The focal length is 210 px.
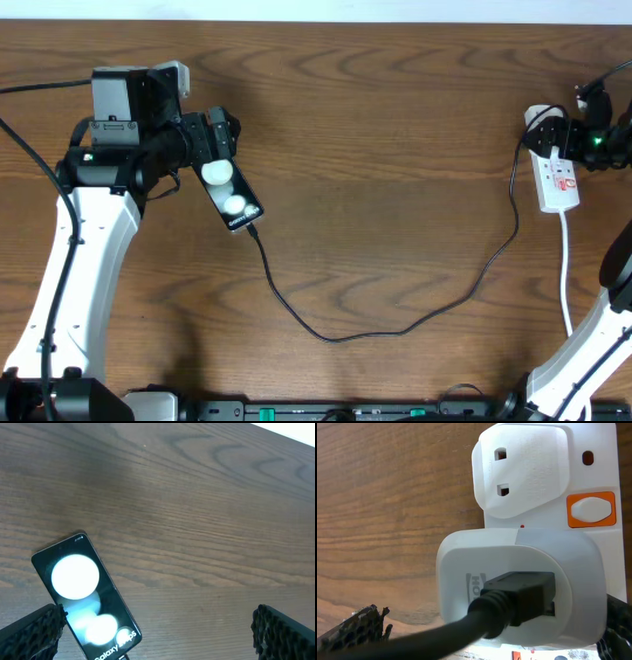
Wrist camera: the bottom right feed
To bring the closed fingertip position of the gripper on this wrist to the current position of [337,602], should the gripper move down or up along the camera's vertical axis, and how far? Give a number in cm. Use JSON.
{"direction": "down", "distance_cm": 2.7}

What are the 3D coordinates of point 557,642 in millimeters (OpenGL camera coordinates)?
(29, -35, -73)

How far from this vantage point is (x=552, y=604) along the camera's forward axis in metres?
0.07

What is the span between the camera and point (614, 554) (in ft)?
0.31

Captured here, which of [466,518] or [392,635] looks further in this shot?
[392,635]

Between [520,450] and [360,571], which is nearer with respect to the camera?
[520,450]

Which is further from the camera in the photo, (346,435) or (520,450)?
(346,435)

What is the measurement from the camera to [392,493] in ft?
0.58

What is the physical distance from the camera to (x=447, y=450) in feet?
0.50

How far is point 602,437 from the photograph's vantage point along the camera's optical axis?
94 millimetres

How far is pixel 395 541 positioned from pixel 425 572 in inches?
1.51

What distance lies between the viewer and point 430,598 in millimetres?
165

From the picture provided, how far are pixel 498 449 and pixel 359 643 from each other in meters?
0.10

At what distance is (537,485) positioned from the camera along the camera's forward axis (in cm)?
9.9

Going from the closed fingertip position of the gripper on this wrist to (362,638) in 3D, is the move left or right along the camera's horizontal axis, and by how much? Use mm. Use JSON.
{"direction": "left", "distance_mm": 45}

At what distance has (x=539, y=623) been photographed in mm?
74

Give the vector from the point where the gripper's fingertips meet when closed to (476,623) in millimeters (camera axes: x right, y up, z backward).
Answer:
(0, 20, 58)

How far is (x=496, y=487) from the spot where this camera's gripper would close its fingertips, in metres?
0.06

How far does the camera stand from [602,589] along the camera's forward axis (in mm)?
68

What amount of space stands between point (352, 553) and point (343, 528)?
26 mm

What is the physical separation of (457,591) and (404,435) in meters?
0.14

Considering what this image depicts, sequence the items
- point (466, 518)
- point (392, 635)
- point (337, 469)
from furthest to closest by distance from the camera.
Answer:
1. point (337, 469)
2. point (392, 635)
3. point (466, 518)

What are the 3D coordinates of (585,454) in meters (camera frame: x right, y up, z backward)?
(0.050, 0.039, -0.094)

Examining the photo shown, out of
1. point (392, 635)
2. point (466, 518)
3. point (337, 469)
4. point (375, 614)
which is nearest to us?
point (375, 614)

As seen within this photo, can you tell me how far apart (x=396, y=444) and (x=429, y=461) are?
0.04 metres

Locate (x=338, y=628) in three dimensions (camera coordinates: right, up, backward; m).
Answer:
(-0.048, -0.031, -0.075)
